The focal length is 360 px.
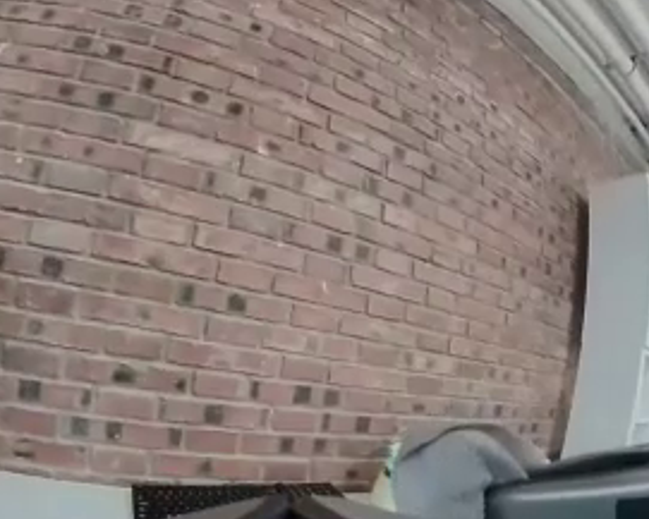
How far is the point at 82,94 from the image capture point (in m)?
0.62

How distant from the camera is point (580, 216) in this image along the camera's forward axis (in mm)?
1472

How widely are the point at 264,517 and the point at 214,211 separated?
690mm

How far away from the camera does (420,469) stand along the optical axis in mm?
137

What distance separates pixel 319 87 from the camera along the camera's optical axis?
88.0 cm

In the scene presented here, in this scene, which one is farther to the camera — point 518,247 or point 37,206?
point 518,247

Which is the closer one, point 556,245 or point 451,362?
point 451,362

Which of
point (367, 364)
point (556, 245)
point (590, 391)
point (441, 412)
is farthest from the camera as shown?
point (556, 245)

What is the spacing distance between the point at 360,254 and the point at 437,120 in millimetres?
515

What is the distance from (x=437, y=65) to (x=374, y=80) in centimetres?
29.0

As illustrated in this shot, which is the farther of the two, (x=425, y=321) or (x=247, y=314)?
(x=425, y=321)

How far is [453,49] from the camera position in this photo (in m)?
1.17

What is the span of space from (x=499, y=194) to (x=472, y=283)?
13.29 inches

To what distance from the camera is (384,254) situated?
0.91 meters

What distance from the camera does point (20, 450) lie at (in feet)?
1.54

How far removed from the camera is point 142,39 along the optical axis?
0.69 metres

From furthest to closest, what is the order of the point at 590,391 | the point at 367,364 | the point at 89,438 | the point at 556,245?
the point at 556,245 > the point at 590,391 > the point at 367,364 > the point at 89,438

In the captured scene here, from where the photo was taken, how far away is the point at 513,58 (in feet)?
4.47

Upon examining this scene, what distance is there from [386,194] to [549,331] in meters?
0.88

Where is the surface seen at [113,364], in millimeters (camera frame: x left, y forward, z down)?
(394, 585, 188)

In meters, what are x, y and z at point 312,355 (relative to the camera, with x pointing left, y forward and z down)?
(0.025, 0.782, 0.213)

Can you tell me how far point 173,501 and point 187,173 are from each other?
0.63 metres

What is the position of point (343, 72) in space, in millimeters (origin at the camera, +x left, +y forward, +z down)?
(-55, 921, -490)
